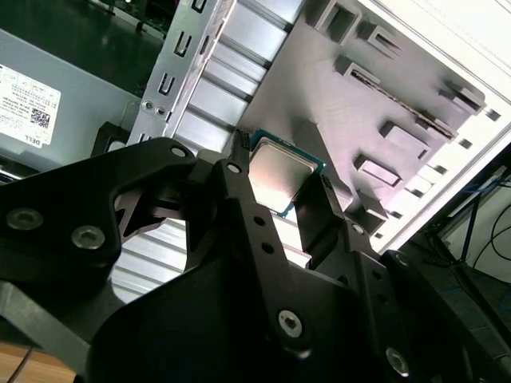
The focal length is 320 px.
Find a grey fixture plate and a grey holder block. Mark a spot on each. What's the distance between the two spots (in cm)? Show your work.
Grey fixture plate: at (302, 95), depth ≈ 33.3 cm
Grey holder block: at (382, 40), depth ≈ 28.8 cm
Offset across the image ≈ 7.7 cm
Depth offset = 33.3 - 28.8 = 4.5 cm
Straight-line distance = sqrt(offset across the image^2 + depth offset^2) = sqrt(7.7^2 + 4.5^2) = 8.9 cm
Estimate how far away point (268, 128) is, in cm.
35.3
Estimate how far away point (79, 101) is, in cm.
18.2
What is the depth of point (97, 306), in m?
0.064
